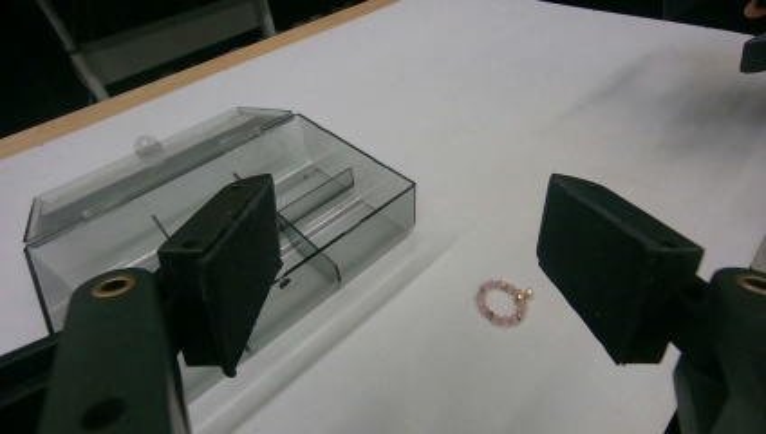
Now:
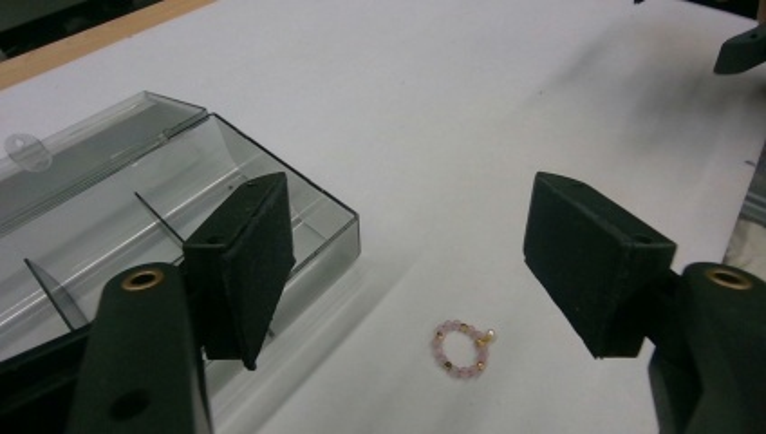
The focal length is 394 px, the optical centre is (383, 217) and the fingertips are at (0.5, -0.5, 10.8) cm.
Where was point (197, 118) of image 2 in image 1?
[284, 117]
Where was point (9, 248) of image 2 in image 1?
[141, 207]
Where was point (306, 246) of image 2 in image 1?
[357, 218]
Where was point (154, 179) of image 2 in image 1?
[250, 163]
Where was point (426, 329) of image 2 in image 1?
[472, 286]
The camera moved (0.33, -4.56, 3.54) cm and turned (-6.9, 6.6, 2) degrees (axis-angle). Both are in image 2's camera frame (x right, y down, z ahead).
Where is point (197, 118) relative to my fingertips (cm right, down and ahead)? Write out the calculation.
In image 1: (284, 117)
Lens distortion: small
With the camera's turn undone = (284, 117) rotated by (6.9, -6.6, -2) degrees = (224, 64)
Disparity in y = 64 - 118 = -54 px
Pixels from centre = 64 - 217 = -153 px
Depth = (focal length · move down - pixels from centre · move ahead) / disparity = (394 · (-4.56) - (-153) · 3.54) / (-54) = (-1796.64 - (-541.62)) / (-54) = -1255.02 / (-54) = 23.2 cm
Right of the camera = (x - centre x) · depth / focal length = (197 - 383) · 23.2 / 394 = -11.0 cm
Down from the camera = (y - centre y) · depth / focal length = (118 - 217) · 23.2 / 394 = -5.8 cm
From the fingertips = (right, down, depth) - fingertips = (-11.0, -5.8, 23.2) - (0.5, -0.5, 10.8) = (-11.5, -5.3, 12.4) cm
Between the fingers? no
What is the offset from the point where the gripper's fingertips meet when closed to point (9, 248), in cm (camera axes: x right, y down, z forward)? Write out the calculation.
In image 1: (141, 207)
Lens distortion: small
With the camera's turn undone = (141, 207) rotated by (6.9, -6.6, -2) degrees = (69, 166)
Disparity in y = 166 - 248 = -82 px
Pixels from centre = 166 - 217 = -51 px
Depth = (focal length · move down - pixels from centre · move ahead) / disparity = (394 · (-4.56) - (-51) · 3.54) / (-82) = (-1796.64 - (-180.54)) / (-82) = -1616.1 / (-82) = 19.7 cm
Right of the camera ≈ -18.9 cm
Down from the camera ≈ 1.6 cm
From the fingertips = (right, down, depth) - fingertips = (-18.9, 1.6, 19.7) - (0.5, -0.5, 10.8) = (-19.4, 2.1, 8.9) cm
Between the fingers? no
